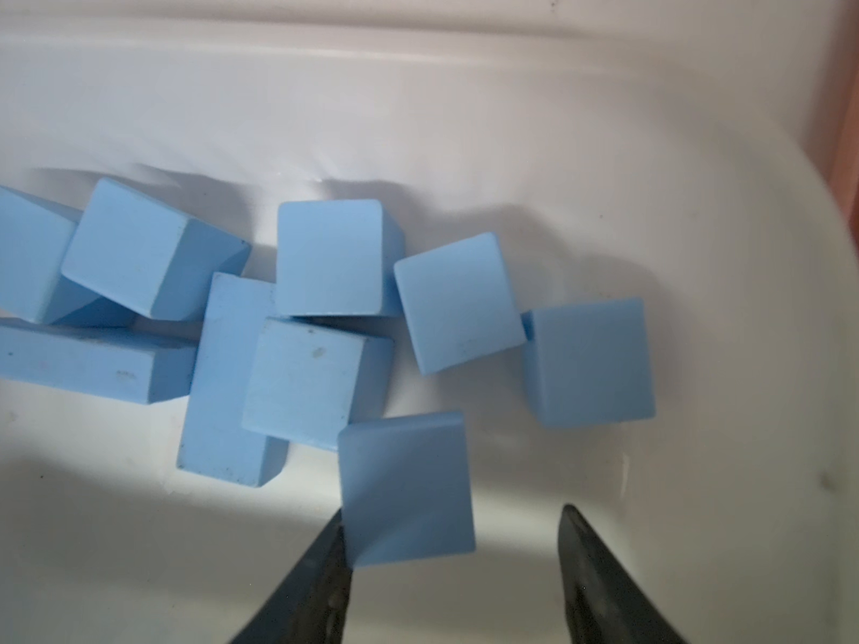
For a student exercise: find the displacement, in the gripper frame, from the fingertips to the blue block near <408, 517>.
Left 11 millimetres, up 15 millimetres and back 9 millimetres

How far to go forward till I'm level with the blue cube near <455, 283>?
29 millimetres

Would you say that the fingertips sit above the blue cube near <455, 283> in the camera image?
No

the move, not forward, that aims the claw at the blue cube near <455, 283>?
Left 1 millimetre and up 52 millimetres

